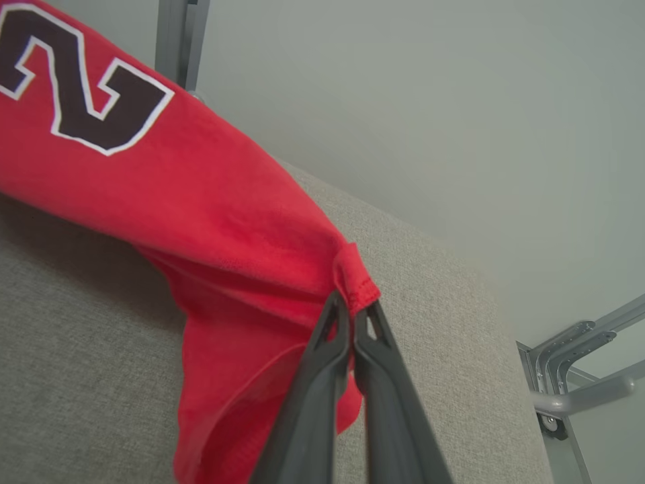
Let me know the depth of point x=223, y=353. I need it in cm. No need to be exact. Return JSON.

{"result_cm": 15}

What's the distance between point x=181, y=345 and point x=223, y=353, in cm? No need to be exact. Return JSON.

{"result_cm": 4}

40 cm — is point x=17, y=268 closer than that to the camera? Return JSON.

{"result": true}

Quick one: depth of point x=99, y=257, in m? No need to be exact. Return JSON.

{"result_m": 0.19}

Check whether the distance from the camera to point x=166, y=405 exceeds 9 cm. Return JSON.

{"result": true}

